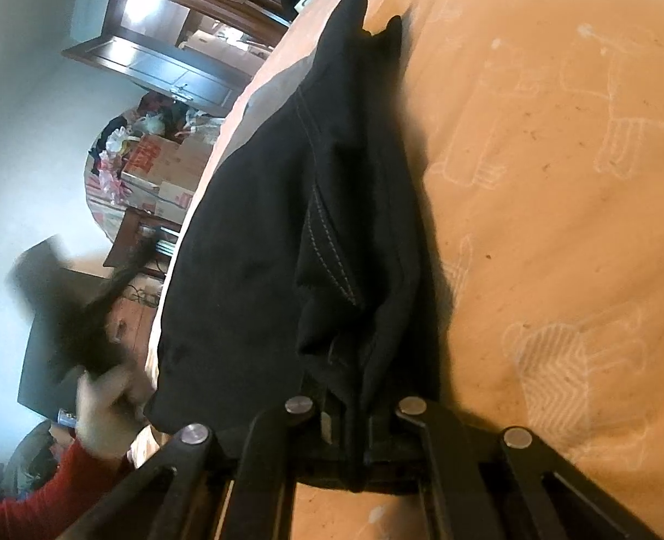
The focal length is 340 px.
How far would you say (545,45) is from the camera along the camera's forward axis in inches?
3.33

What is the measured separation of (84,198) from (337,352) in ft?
7.723

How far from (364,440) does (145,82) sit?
8.760ft

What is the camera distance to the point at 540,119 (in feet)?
0.277

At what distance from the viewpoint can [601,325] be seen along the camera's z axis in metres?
0.058

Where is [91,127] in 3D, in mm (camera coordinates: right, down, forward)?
(-1744, -966, 1769)

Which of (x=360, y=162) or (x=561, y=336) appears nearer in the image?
(x=561, y=336)

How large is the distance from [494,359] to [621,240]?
0.154 feet

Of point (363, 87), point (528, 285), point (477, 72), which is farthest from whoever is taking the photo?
point (363, 87)

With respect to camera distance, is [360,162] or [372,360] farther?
[360,162]

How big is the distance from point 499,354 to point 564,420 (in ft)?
0.089

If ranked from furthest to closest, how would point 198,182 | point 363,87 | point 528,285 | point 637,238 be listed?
point 198,182 > point 363,87 > point 528,285 > point 637,238

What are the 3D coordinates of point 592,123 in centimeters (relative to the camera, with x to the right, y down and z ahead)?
(7.4, -4.2, 6.7)

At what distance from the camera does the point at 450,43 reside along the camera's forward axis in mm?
134

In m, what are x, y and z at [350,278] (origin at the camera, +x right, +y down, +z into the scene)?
(0.006, 0.003, 0.116)

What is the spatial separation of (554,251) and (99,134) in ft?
8.266

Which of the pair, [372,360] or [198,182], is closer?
[372,360]

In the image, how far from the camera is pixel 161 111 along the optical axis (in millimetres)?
1946

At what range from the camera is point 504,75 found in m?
0.101

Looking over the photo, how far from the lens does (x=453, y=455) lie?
6.1cm

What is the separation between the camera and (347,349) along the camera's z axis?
4.23 inches

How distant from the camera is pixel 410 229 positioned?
119 millimetres

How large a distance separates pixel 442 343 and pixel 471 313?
14mm
